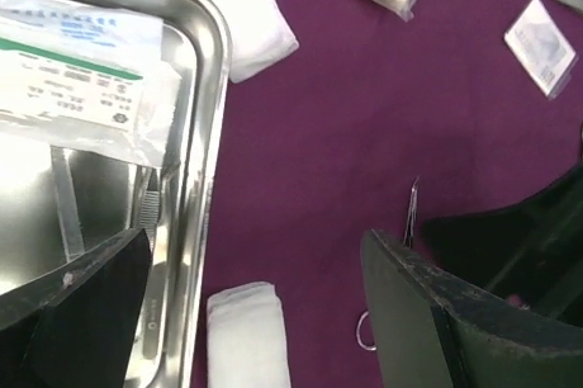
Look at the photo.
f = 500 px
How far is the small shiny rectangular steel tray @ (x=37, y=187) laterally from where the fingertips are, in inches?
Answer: left: 4.8
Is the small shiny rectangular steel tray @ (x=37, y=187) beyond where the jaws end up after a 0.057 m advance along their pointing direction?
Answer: Yes.
